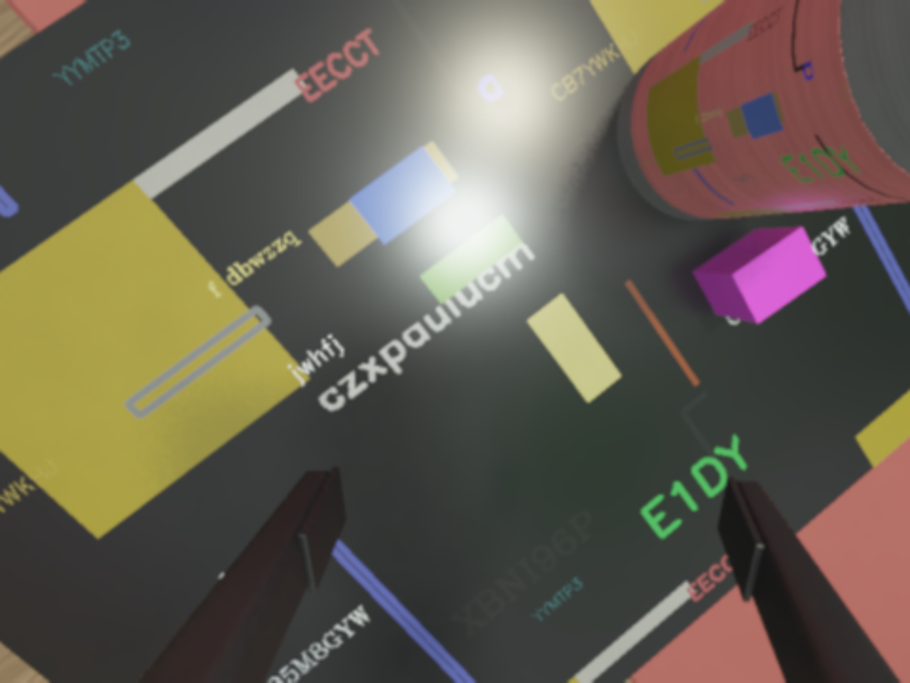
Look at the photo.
What vertical correction in the tool frame aligns the tool tip with the bottle at (888, 103), in cm?
6.7 cm up

How far to the left or right of where the gripper is pointing is the bottle at (888, 103), in cm?
6.3 cm to the right

Camera-to-block at (759, 274) range, in cm?
21.4 cm

